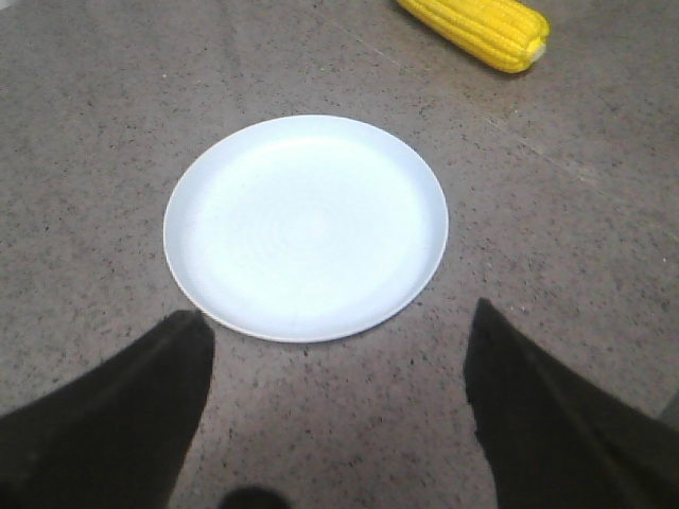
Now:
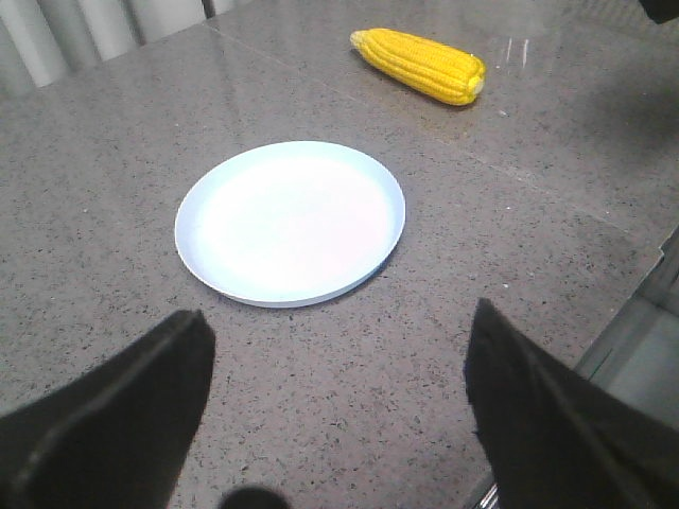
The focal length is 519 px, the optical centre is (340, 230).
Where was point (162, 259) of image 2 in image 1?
[149, 263]
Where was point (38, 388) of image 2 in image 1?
hidden
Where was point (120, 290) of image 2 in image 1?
[97, 303]
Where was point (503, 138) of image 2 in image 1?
[562, 120]
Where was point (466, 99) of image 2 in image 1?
[521, 66]
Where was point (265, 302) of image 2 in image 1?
[276, 338]
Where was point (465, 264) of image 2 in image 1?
[516, 293]
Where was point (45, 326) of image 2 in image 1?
[6, 347]
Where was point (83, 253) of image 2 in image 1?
[51, 249]
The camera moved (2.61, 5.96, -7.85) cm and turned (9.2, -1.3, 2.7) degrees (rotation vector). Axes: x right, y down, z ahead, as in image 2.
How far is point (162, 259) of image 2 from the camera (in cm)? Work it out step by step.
In image 1: (149, 263)
Lens distortion: small
With the camera's turn undone = (149, 263) rotated by (-9.2, 1.3, -2.7) degrees = (162, 357)
Parallax in y = 357 − 259 = 98 px
Pixels from centre = 357 − 230 = 127 px
Depth = (focal length × move down − pixels from centre × move ahead) ÷ parallax = (519 × 5.96 − 127 × (-7.85)) ÷ 98 = (3093.24 − (-996.95)) ÷ 98 = 4090.19 ÷ 98 = 41.7 cm
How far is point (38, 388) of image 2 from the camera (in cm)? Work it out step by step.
In image 1: hidden, so can't triangulate
Depth ≈ 34.3 cm
